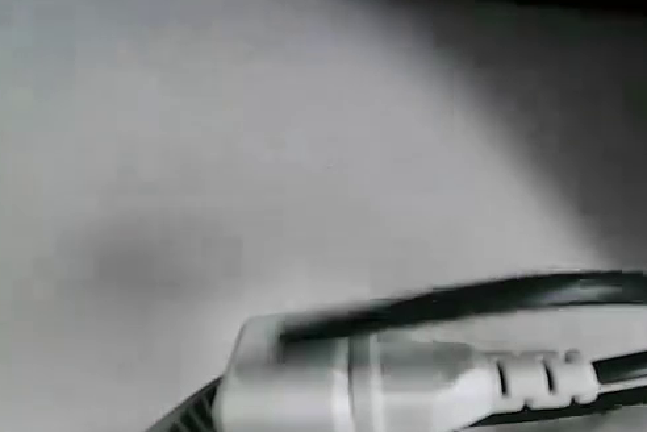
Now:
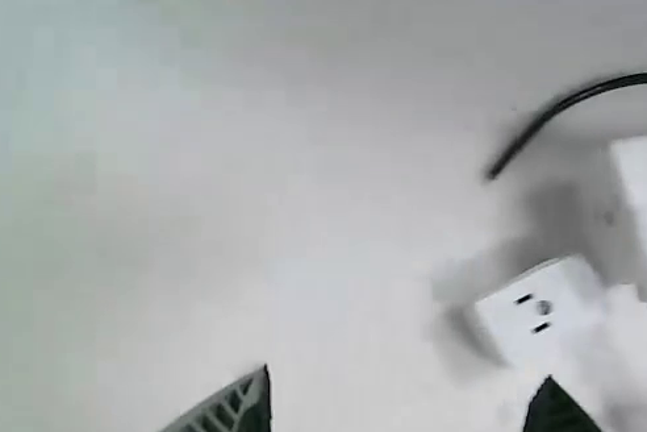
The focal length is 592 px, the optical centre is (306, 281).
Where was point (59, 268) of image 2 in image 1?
out of view
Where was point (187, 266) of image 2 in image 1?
out of view
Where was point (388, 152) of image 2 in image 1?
[9, 302]
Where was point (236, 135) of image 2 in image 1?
out of view
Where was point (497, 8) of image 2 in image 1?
[159, 133]
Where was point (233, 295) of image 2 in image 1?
out of view
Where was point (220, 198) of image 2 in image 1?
out of view
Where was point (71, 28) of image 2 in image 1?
out of view
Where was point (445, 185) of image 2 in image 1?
[79, 345]
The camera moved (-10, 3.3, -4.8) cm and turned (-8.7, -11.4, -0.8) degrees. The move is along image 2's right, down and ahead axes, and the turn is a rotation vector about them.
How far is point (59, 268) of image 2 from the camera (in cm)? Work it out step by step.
Same point in image 1: out of view, so can't triangulate
Depth ≈ 29.0 cm
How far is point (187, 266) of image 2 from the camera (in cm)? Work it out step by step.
Same point in image 1: out of view, so can't triangulate
Depth ≈ 28.2 cm
